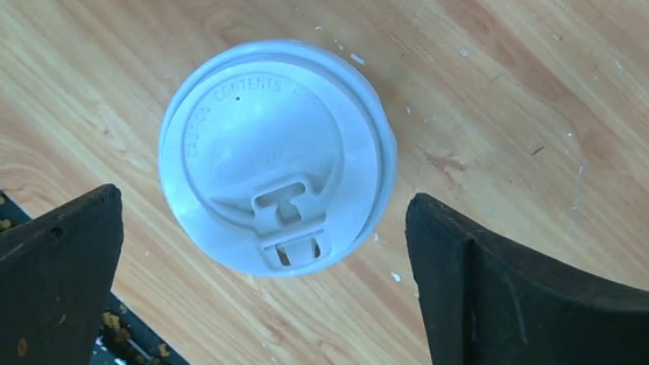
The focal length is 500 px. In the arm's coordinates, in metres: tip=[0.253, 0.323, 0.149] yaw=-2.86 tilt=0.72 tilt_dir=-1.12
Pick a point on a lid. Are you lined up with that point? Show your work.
Lid: pixel (279, 146)
Going straight down, the gripper lands at: (279, 174)
Offset right in the picture ~ 0.001 m
Offset up in the picture ~ 0.010 m
Picture right, in the arm's axes = (cos(yaw), sin(yaw)) = (cos(-2.86), sin(-2.86)) = (-0.961, -0.278)
Picture up, in the arm's axes = (-sin(yaw), cos(yaw)) = (0.278, -0.961)
Move = offset right * picture right + offset up * picture up = 0.001 * (-0.961, -0.278) + 0.010 * (0.278, -0.961) = (0.002, -0.010) m
Target = tip + move = (0.253, 0.323) + (0.002, -0.010) = (0.255, 0.313) m
Distance to move = sqrt(0.002**2 + (-0.010)**2) = 0.010 m
Lined up (within 0.02 m)? 0.010 < 0.02, so yes
